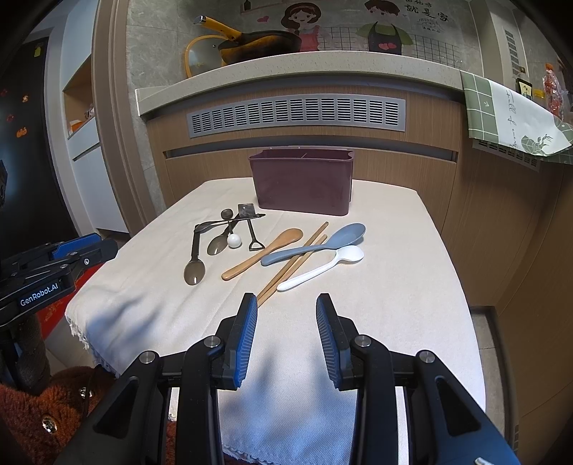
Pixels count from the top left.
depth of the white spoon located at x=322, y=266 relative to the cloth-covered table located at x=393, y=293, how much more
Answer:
46 millimetres
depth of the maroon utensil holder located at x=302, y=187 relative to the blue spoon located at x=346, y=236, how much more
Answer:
63 millimetres
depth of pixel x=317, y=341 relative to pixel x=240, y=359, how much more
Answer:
120 millimetres
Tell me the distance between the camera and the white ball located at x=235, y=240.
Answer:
327 millimetres
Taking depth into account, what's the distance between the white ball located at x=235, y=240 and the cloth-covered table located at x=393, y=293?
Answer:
233 millimetres
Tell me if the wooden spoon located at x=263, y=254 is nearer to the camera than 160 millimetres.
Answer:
No
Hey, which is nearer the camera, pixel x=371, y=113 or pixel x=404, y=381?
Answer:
Pixel x=404, y=381
